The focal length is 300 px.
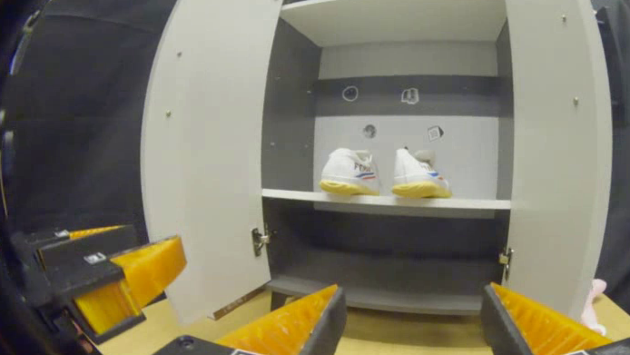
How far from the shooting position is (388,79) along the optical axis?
735mm

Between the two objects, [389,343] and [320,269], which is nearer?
[389,343]

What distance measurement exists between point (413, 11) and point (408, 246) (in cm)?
65.1

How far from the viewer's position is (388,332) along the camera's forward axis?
1.679ft

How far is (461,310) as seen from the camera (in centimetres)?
38.4

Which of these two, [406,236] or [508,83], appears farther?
[406,236]

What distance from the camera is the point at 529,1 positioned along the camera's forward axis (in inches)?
9.53

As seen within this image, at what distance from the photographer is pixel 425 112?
695mm

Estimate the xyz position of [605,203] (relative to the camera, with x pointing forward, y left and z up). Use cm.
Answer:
(13.4, -21.2, -2.4)

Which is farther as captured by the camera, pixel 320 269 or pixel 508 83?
pixel 320 269

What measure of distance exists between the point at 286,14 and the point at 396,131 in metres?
0.447

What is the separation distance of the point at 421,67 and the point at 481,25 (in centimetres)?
21.3

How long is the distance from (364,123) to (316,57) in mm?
272

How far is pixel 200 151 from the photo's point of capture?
434 mm

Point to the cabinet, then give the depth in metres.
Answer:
(399, 14), 0.547 metres

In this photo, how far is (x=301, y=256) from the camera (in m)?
0.704

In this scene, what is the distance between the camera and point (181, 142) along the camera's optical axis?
0.397 metres

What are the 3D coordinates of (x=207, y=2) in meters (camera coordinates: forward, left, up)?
(0.373, 0.210, 0.312)
